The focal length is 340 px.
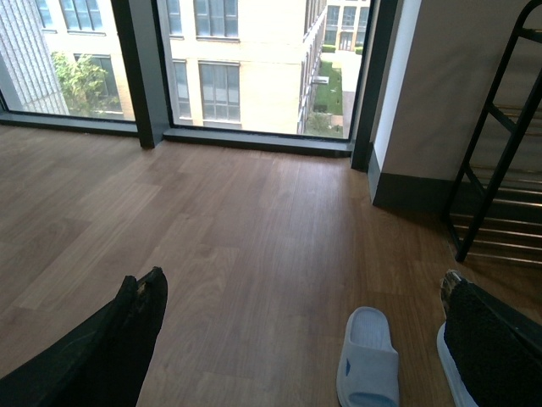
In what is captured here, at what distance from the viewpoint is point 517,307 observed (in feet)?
2.295

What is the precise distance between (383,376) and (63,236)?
0.832m

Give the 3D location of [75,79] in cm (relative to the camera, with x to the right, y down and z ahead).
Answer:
(-89.8, -59.2, 154.3)

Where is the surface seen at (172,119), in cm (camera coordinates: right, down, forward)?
(-42.7, -38.2, 146.6)

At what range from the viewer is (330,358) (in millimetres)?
606

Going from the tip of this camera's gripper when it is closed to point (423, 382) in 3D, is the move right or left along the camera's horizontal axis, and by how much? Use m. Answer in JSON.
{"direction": "right", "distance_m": 0.251}

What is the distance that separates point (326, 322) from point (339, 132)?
927 millimetres

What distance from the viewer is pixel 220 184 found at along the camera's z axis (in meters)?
1.139

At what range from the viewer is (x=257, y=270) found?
0.785 metres

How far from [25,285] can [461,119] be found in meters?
1.082

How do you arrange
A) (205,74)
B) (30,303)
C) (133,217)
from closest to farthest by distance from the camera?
(30,303) < (133,217) < (205,74)

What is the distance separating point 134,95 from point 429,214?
3.683 ft

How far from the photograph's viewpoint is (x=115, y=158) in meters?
1.314

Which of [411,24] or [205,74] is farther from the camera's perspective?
[205,74]

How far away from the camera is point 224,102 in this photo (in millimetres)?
1411

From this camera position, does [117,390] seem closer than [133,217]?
Yes

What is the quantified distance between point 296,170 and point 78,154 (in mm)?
876

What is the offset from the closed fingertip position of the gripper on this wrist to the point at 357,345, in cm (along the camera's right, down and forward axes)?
(12.9, 19.6, 43.1)

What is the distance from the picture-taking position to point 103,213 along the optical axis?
3.227ft

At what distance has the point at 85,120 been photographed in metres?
1.613

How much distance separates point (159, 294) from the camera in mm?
92

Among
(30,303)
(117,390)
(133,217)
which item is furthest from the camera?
(133,217)

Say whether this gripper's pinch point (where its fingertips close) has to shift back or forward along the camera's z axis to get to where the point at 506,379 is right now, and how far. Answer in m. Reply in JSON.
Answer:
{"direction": "back", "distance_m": 0.027}

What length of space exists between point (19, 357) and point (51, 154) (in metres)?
0.992

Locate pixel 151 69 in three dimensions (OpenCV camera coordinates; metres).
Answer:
(-0.454, -0.523, 1.275)

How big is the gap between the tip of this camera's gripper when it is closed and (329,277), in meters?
0.688

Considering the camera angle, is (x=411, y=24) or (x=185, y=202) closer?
(x=411, y=24)
